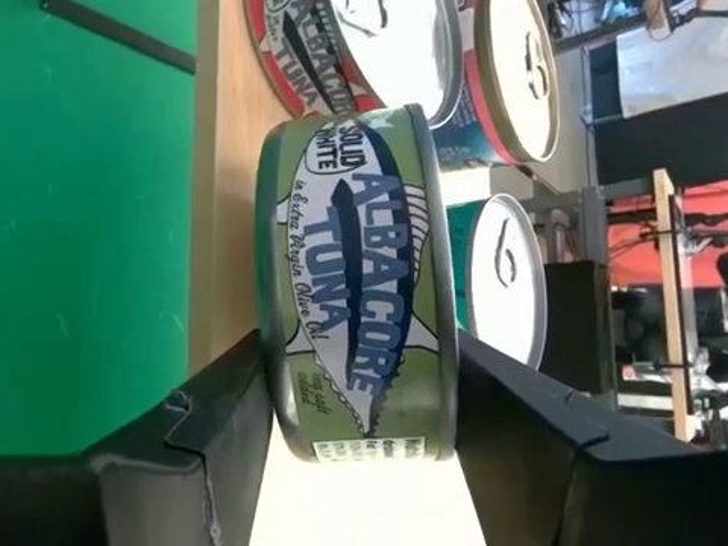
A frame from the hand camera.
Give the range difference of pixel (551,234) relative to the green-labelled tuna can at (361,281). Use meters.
2.946 meters

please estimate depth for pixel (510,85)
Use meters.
0.211 meters

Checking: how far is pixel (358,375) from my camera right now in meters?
0.089 meters

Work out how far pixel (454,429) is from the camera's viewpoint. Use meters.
0.094 meters

